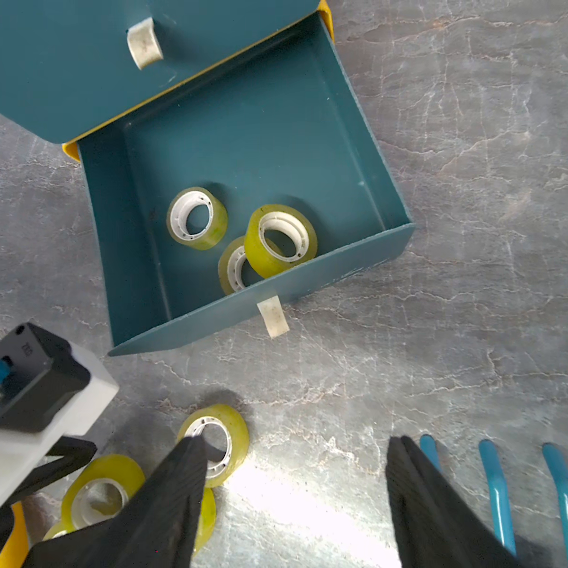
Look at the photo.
Which side would I find the roll near (193, 198) on relative to my fingers, left or right?
1) right
2) left
2
Where does the roll near (193, 198) lie vertically with respect to the gripper's line of approach, according to the wrist camera?
1) up 1.1 inches
2) down 1.1 inches
1
